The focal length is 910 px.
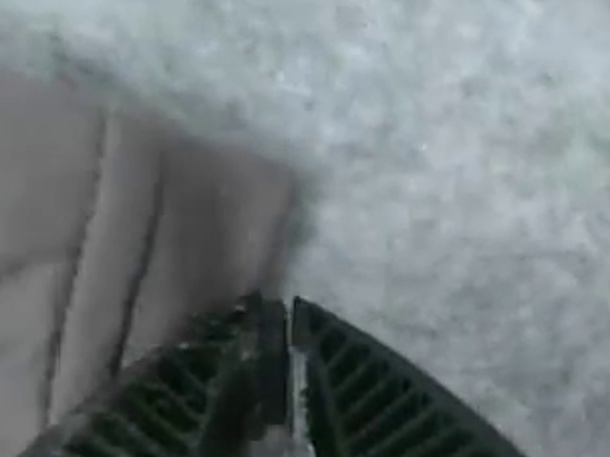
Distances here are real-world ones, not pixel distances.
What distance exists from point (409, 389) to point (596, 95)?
0.046 meters

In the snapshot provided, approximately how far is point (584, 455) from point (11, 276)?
8.5 cm

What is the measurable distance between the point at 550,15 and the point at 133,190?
0.192 feet

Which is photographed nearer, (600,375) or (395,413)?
(395,413)

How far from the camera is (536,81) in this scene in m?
0.118

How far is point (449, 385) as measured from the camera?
13.0 centimetres

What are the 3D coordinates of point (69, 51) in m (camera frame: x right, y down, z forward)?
(-0.030, -0.022, 0.117)

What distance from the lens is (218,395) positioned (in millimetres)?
110

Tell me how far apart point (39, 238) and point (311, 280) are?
36mm

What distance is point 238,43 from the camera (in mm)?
117

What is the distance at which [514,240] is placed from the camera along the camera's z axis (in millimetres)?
124

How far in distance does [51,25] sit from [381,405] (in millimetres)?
63

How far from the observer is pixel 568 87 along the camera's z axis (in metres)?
0.118

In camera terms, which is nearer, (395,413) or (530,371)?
(395,413)

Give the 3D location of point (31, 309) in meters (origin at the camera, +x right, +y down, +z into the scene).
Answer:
(-0.037, 0.011, 0.125)

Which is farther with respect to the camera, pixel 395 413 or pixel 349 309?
pixel 349 309

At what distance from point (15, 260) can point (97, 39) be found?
3.1cm

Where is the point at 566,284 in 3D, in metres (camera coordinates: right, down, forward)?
(0.036, 0.008, 0.126)

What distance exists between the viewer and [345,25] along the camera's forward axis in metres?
0.116

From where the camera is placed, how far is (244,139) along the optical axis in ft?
0.394

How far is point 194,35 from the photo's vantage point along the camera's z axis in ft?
0.382
